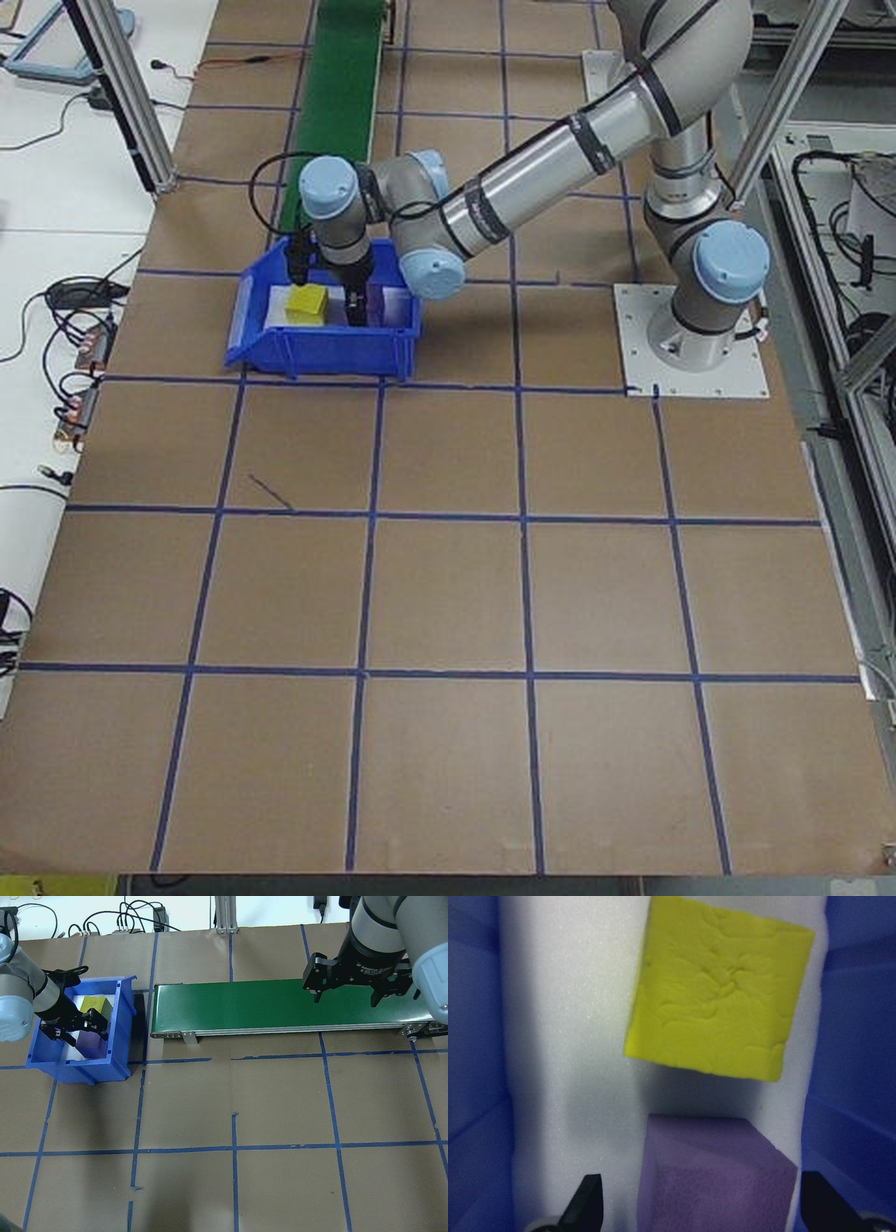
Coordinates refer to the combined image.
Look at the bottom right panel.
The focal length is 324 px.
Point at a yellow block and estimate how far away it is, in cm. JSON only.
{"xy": [717, 987], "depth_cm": 11.9}
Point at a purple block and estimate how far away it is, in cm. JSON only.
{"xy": [717, 1177], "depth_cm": 13.0}
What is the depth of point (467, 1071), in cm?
13.5
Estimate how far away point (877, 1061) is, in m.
0.147
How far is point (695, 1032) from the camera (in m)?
0.121
